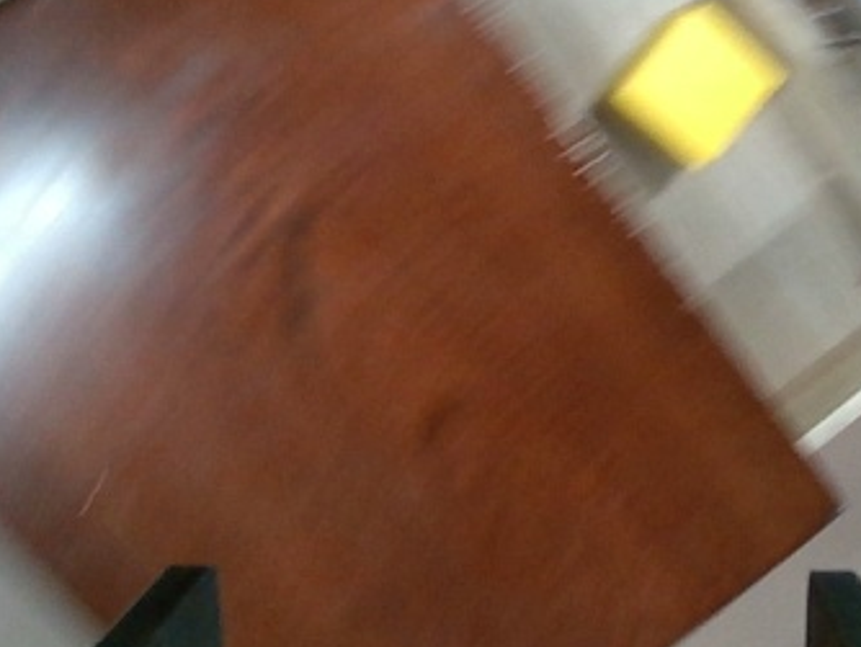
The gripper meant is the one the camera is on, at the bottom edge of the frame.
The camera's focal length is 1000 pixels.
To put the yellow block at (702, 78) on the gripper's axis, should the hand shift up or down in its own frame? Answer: up
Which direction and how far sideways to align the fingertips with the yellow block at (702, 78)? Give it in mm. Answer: right by 64 millimetres
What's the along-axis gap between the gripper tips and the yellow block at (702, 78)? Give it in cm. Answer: 27.3 centimetres
